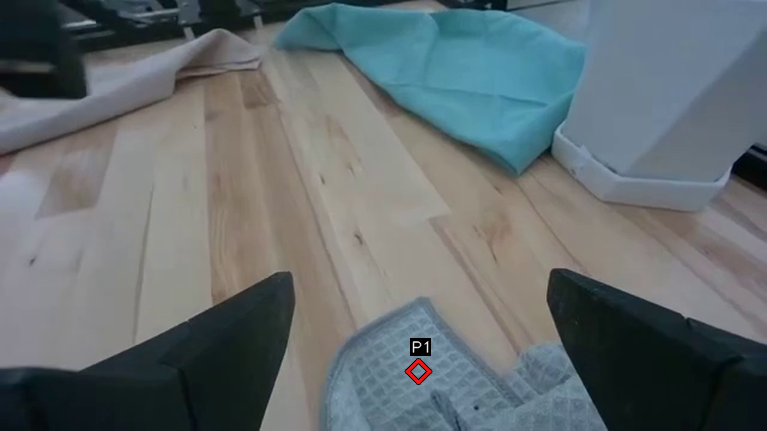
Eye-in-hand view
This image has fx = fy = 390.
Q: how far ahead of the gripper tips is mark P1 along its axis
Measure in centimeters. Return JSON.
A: {"value_cm": 5.6}
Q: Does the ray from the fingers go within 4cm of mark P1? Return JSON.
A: {"value": false}
